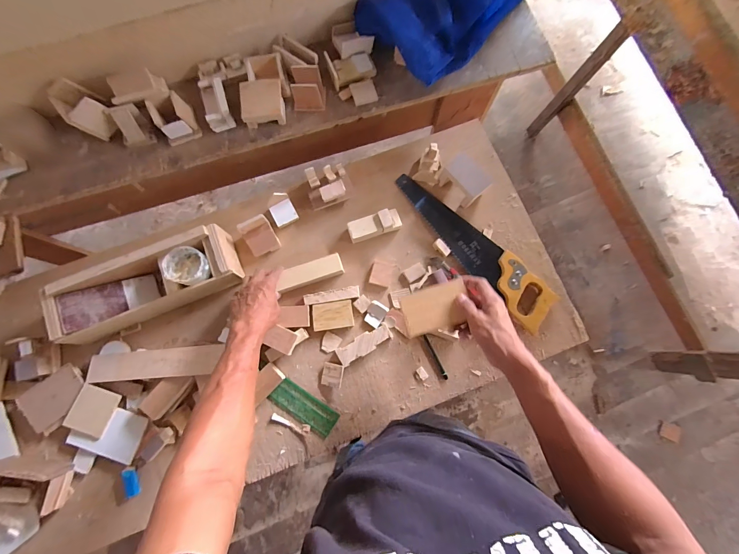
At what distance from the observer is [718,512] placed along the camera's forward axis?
1217mm

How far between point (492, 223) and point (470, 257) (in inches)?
3.64

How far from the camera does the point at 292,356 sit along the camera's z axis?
0.62 m

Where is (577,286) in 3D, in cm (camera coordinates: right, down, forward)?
(90.8, 4.1, 141.2)

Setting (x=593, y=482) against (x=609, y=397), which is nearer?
(x=593, y=482)

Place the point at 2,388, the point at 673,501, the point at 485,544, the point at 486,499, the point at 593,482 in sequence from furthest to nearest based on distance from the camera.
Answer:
the point at 673,501 > the point at 2,388 > the point at 593,482 > the point at 486,499 > the point at 485,544

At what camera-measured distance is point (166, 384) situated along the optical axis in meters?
0.57

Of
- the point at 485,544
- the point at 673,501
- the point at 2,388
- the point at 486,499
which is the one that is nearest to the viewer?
the point at 485,544

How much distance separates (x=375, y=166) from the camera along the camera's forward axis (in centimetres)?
72.0

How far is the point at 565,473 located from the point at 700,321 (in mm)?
1558

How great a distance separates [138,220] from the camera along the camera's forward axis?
56.20 inches

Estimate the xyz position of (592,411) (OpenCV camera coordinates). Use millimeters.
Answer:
(878, 530, 1271)

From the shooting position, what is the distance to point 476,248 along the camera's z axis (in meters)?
0.66

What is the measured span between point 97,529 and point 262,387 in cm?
34.8

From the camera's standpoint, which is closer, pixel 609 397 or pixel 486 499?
pixel 486 499

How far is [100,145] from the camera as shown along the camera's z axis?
2.245ft

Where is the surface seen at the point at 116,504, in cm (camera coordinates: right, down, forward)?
(-43.7, 39.3, 55.9)

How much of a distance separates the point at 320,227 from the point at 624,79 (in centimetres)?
191.5

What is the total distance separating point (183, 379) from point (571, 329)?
0.73 metres

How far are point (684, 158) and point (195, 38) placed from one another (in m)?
2.04

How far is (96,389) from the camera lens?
1.912 feet

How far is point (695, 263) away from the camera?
144.0 cm

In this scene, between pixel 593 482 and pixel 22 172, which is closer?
pixel 593 482
